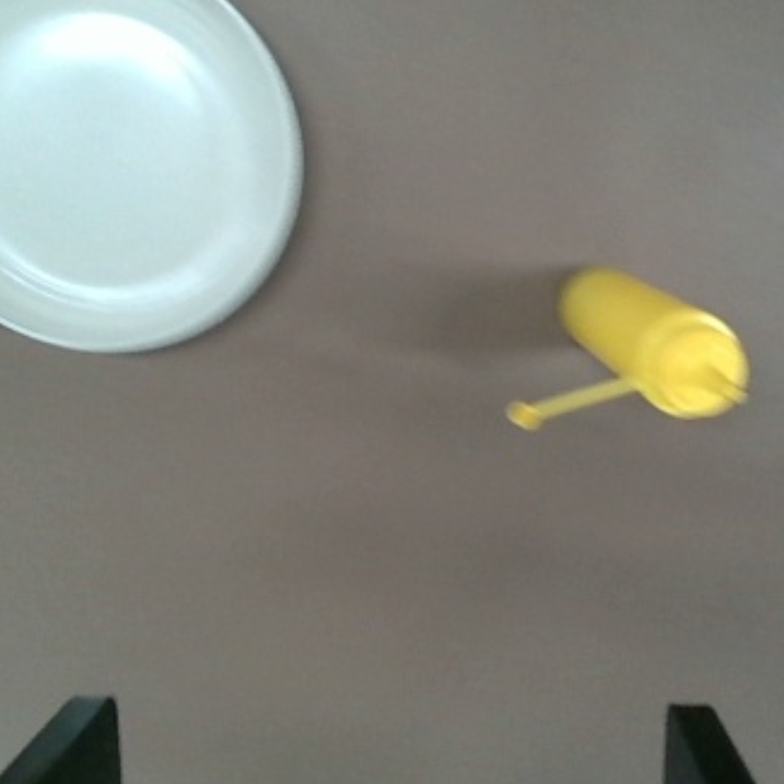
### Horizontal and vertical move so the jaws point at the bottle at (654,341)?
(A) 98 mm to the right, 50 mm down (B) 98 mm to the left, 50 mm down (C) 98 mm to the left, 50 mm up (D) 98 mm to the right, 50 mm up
(D) 98 mm to the right, 50 mm up

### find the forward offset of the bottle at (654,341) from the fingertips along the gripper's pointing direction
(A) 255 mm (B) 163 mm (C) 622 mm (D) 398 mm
(A) 255 mm

